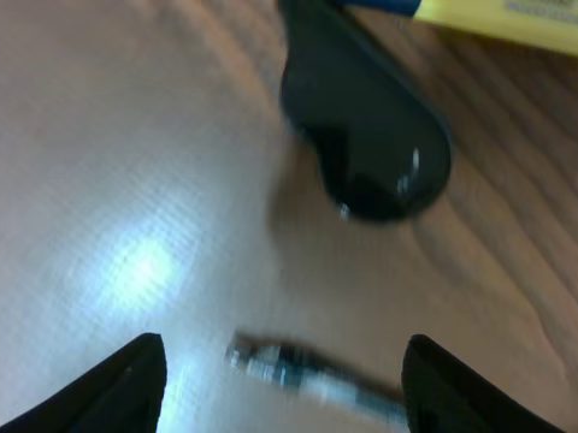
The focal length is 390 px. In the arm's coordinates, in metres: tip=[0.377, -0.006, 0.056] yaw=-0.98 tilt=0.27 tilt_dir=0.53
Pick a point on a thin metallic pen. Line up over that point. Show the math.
Thin metallic pen: at (307, 375)
Going straight down, the gripper lands at: (276, 271)
Error right in the image ≈ 0.014 m
Error up in the image ≈ -0.046 m
Image right, in the arm's axes = (cos(yaw), sin(yaw)) = (cos(-0.98), sin(-0.98)) = (0.557, -0.830)
Image up, in the arm's axes = (-sin(yaw), cos(yaw)) = (0.830, 0.557)
Move = error right × image right + error up × image up = 0.014 × (0.557, -0.830) + (-0.046) × (0.830, 0.557) = (-0.030, -0.037) m
New position = tip + move = (0.377, -0.006) + (-0.030, -0.037) = (0.347, -0.043) m
Length of the move = √((-0.030)² + (-0.037)²) = 0.048 m
Lined up to begin with (within 0.02 m)? 0.048 ≥ 0.02, so no
